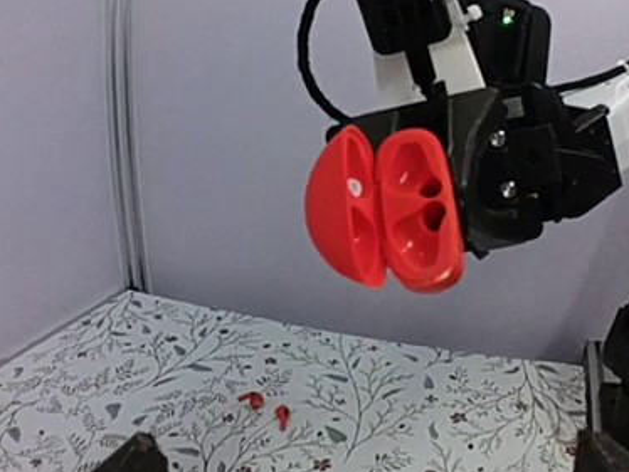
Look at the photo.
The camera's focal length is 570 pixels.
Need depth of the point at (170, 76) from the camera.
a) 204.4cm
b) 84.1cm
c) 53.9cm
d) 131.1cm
b
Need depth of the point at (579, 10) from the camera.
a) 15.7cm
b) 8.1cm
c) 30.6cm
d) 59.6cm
d
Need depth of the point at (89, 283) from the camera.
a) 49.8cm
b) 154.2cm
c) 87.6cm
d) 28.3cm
c
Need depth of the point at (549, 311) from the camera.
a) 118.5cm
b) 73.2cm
b
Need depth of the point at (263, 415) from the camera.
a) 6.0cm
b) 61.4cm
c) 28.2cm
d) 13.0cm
b
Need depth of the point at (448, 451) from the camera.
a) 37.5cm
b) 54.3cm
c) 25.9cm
b
